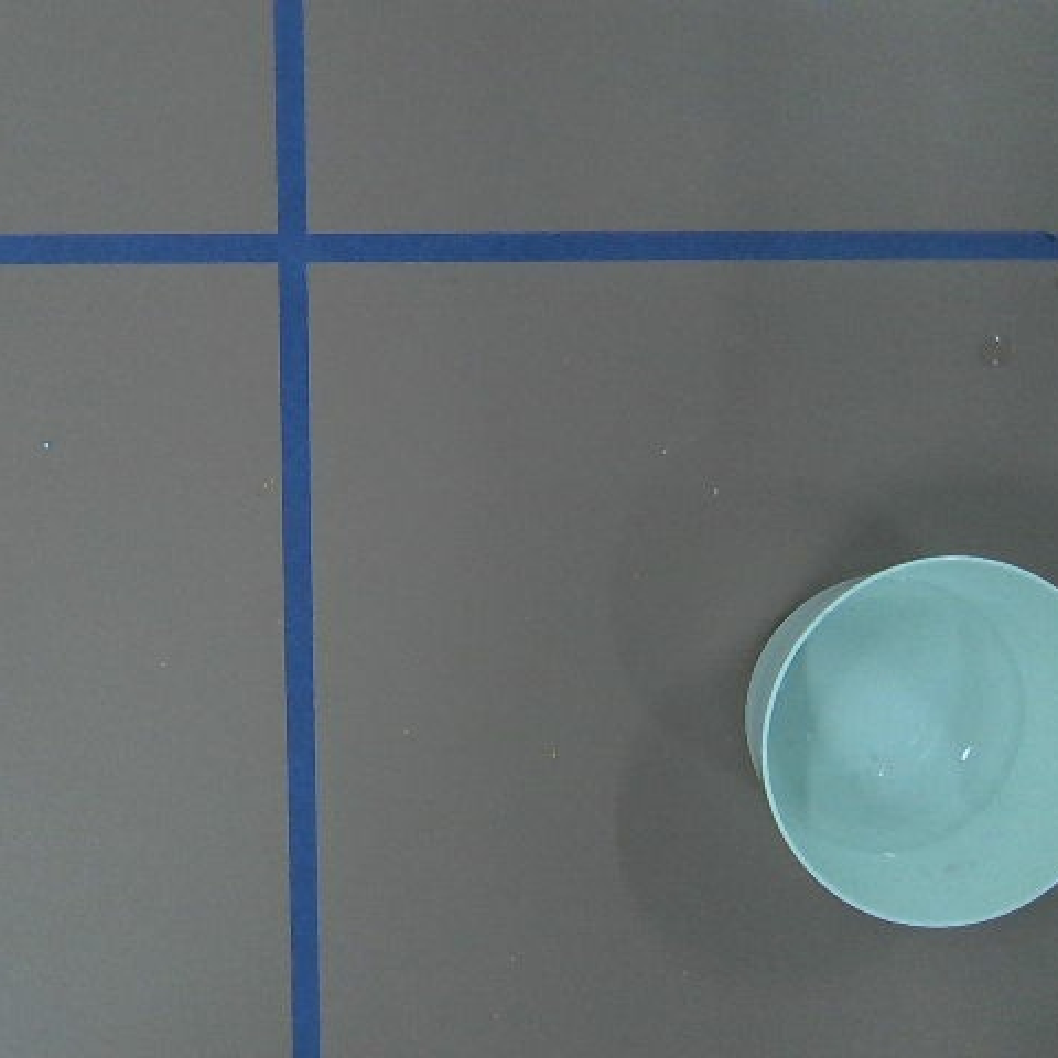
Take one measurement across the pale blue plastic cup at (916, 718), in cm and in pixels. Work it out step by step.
Actual span: about 12.3 cm
Endpoints: (916, 560), (916, 924)
Apparent span = 924 - 560 = 364 px
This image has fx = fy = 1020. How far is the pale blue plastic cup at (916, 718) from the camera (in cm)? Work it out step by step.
Distance from the camera = focal length * actual span / apparent span = 1020 * 12.3 / 364 = 34.5 cm
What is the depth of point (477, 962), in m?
0.374
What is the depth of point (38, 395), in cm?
35.4
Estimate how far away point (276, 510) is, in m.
0.359
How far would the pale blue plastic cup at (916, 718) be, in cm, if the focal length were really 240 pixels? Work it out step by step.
Distance from the camera = focal length * actual span / apparent span = 240 * 12.3 / 364 = 8.1 cm
